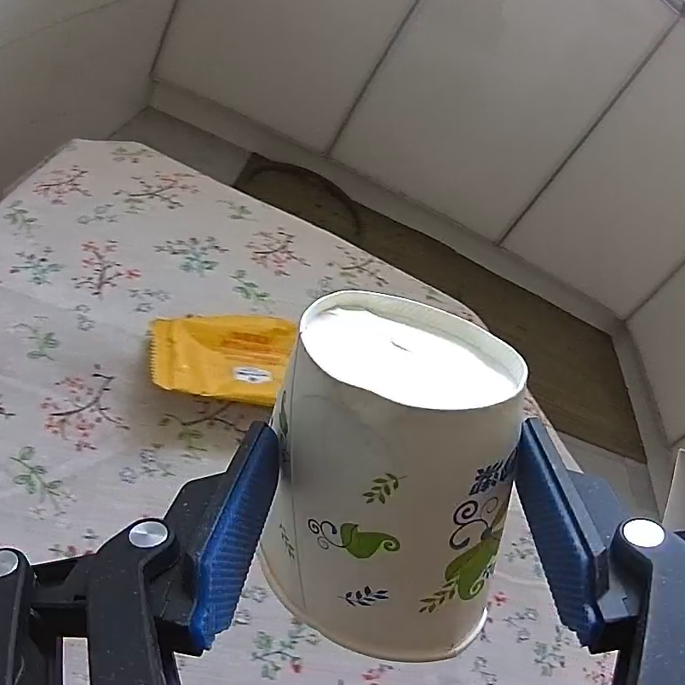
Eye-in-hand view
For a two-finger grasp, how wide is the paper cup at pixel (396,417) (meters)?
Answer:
0.049m
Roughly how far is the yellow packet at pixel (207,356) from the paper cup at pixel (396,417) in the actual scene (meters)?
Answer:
0.262m
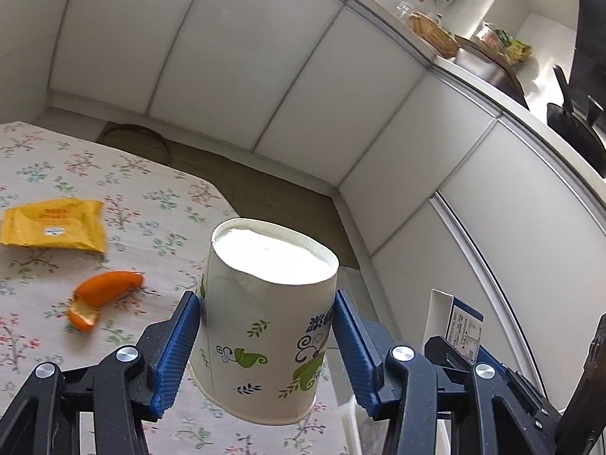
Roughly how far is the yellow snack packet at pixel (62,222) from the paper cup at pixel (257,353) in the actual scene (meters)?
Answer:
0.295m
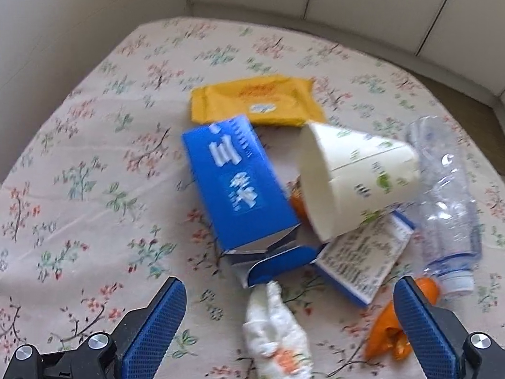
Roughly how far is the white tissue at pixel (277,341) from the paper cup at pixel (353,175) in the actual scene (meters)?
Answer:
0.117m
